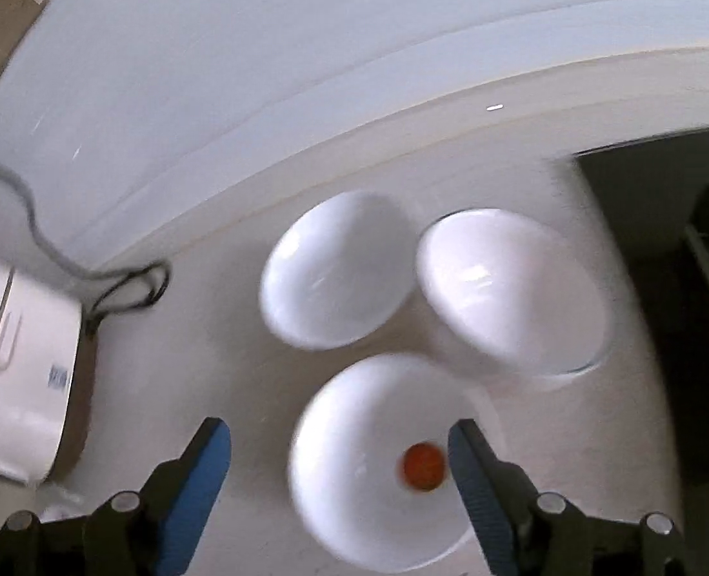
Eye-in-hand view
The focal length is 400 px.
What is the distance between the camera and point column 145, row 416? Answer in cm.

The camera is 27.8 cm from point column 145, row 416.

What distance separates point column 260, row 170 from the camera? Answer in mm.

Its depth is about 360 mm.

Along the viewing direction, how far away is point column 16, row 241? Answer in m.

About 0.404 m.

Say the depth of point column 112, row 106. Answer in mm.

I'd estimate 291 mm.

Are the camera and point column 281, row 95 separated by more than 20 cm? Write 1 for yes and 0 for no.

1

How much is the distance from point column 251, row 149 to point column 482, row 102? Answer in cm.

The distance is about 20.6 cm.

